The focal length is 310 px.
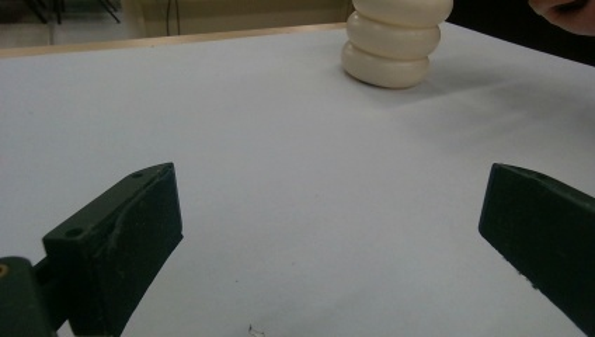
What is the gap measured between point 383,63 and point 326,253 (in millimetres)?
236

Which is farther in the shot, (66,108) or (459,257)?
(66,108)

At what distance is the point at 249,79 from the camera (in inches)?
12.98

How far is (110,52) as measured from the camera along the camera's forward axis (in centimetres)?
34.8

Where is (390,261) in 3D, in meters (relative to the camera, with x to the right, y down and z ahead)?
(0.051, 0.051, 0.166)

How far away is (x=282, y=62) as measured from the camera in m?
0.38

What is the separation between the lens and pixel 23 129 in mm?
222

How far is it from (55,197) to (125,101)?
12.0 cm

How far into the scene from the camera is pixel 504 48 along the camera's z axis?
52.4 centimetres

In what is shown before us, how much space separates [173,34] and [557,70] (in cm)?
146.0

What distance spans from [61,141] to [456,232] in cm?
27.6

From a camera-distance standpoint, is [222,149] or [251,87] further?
[251,87]

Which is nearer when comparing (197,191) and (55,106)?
(197,191)

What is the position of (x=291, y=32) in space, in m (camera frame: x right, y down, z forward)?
(-0.011, -0.220, 0.493)

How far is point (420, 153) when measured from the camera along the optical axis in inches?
9.89

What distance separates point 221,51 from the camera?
389mm

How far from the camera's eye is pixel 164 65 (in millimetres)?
338

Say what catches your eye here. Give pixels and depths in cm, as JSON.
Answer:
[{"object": "cup", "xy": [393, 42], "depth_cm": 30.8}]
